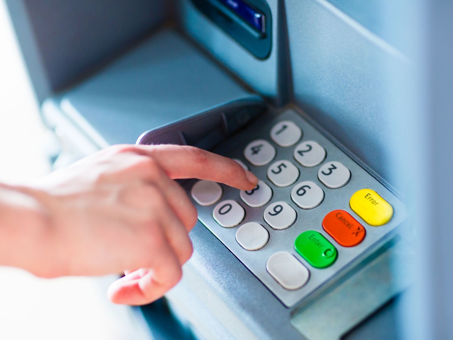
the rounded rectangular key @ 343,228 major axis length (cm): 2
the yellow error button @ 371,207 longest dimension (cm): 2
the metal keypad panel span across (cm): 9
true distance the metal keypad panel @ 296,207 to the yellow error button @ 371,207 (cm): 4
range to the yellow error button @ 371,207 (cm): 36
